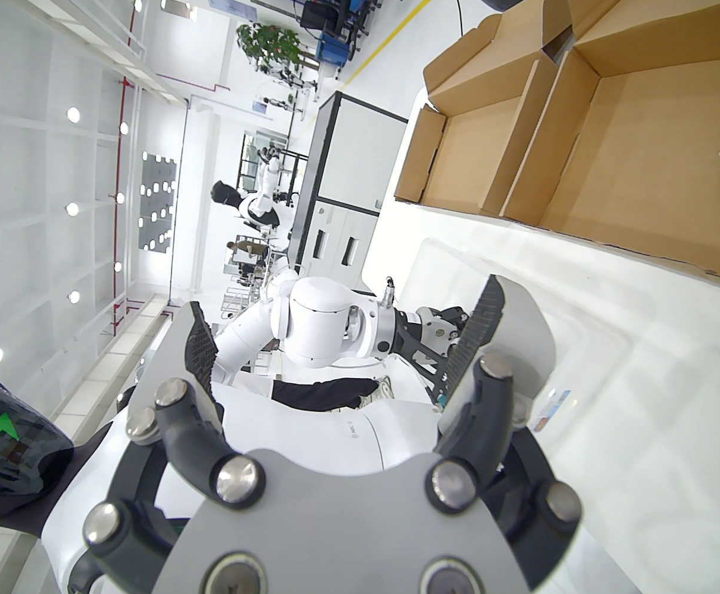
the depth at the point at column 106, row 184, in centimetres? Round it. Approximately 456 centimetres
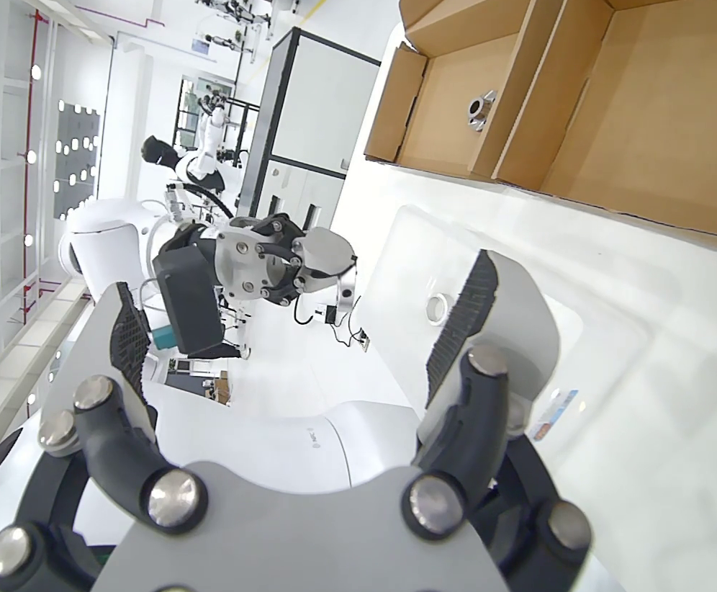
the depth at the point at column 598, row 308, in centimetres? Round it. Approximately 35 centimetres
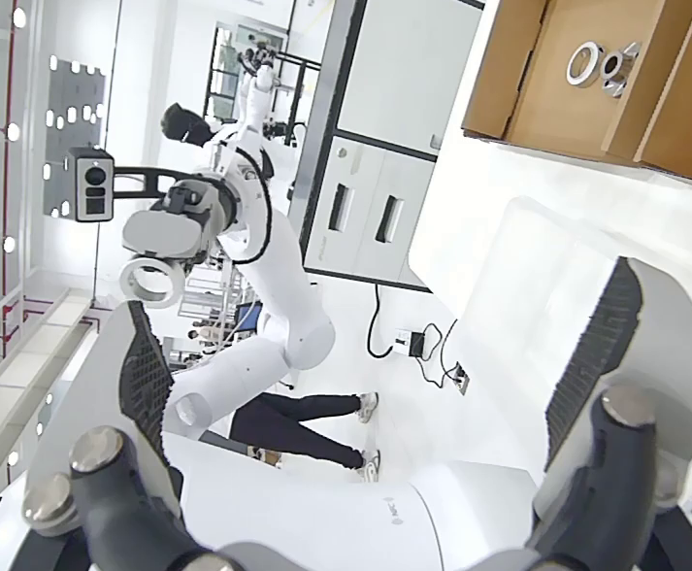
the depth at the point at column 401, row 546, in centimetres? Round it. Approximately 45 centimetres
